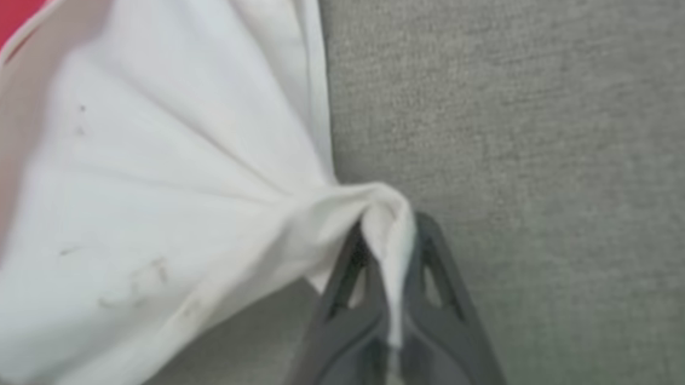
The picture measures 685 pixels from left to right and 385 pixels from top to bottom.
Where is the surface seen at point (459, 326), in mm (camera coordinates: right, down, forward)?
(16, 18, 80)

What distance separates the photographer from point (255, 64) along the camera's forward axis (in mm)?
145

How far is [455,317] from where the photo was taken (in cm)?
8.2

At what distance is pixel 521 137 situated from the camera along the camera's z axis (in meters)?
0.134

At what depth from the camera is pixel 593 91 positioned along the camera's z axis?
0.434 ft

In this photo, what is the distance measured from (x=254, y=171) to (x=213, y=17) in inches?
1.73

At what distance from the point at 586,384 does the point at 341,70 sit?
0.093 metres

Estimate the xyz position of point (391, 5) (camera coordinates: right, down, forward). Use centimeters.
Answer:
(1.3, -4.8, 15.0)

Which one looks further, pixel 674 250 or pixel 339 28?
pixel 339 28

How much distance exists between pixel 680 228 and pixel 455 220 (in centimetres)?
4.8

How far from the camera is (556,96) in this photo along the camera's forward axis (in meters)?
0.134

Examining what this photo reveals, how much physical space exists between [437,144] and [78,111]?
0.094 m

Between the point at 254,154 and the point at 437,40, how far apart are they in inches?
2.07

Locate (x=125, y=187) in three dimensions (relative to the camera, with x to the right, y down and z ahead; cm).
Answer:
(-5.3, -0.1, 14.8)

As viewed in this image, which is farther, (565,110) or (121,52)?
(121,52)

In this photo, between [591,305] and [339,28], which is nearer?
[591,305]

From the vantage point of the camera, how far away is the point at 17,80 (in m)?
0.166

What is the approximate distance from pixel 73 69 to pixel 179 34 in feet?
0.106

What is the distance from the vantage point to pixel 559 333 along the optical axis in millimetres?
125

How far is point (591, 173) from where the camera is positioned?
12.9 centimetres

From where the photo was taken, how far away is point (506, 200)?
13.2cm
